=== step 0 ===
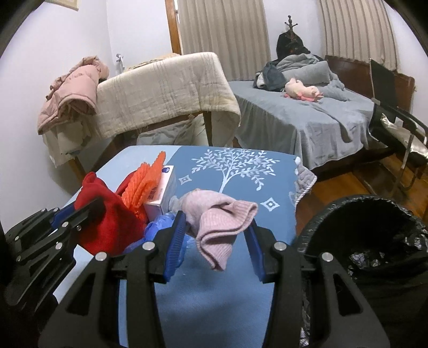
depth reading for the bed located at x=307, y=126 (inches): 27.3
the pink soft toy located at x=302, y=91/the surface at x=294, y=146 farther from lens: pink soft toy located at x=302, y=91
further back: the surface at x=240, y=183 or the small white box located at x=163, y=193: surface at x=240, y=183
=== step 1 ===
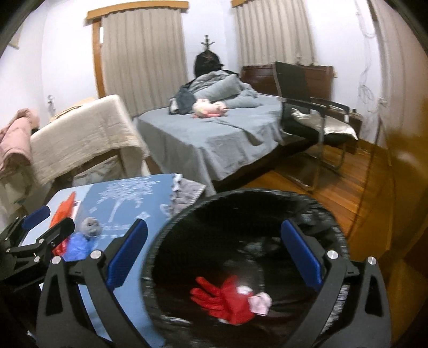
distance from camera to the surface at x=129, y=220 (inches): 13.2
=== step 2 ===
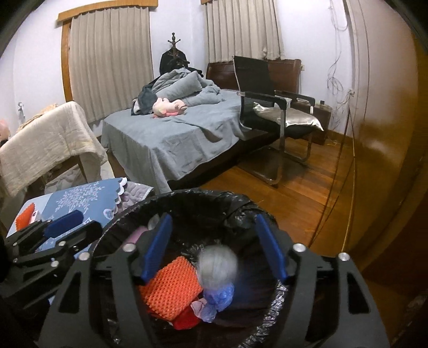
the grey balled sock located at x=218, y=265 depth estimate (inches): 11.9
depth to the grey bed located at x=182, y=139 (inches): 36.7
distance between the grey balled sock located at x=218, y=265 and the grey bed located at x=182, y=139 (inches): 30.2
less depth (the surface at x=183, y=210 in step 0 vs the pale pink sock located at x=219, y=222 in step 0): pale pink sock located at x=219, y=222 in step 0
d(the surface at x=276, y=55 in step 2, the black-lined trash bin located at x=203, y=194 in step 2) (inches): 94.9
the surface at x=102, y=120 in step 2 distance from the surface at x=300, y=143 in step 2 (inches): 116.3
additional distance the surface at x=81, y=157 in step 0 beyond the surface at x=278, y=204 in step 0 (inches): 33.9
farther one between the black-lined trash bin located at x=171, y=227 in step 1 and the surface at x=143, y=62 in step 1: surface at x=143, y=62 in step 1
